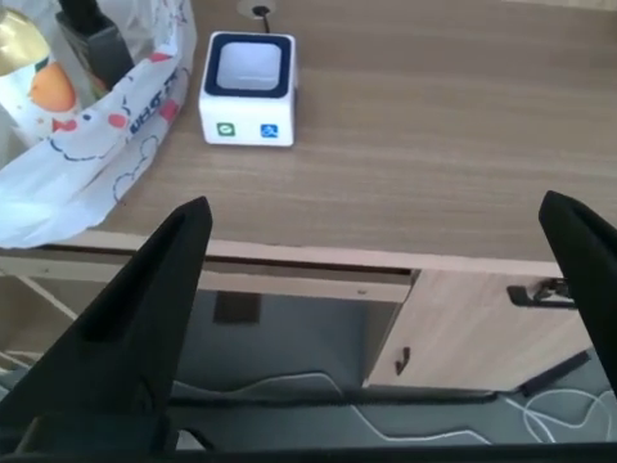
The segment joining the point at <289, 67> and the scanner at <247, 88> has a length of 5 cm.
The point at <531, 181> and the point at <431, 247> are 15 cm apart.
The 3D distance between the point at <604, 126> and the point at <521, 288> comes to 24 cm.
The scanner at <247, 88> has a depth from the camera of 43 cm.
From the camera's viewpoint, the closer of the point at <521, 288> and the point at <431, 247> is the point at <431, 247>.
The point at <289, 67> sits 44 cm from the camera.
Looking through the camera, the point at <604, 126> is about 50 cm away.
